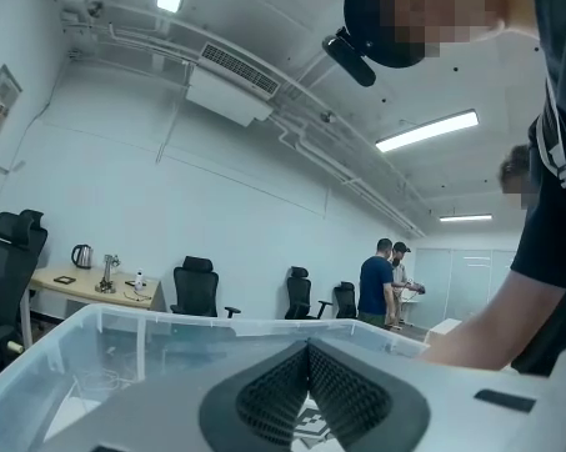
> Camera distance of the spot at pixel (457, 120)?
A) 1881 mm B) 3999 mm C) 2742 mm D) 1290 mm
D
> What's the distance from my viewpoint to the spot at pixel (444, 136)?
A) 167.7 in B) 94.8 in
B
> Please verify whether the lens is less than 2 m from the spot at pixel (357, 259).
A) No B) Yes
A
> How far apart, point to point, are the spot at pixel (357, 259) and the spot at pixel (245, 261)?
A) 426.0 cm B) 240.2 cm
B
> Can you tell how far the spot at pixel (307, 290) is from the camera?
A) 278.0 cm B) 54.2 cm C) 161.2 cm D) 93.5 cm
A
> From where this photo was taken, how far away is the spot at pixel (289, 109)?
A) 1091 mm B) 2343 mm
B
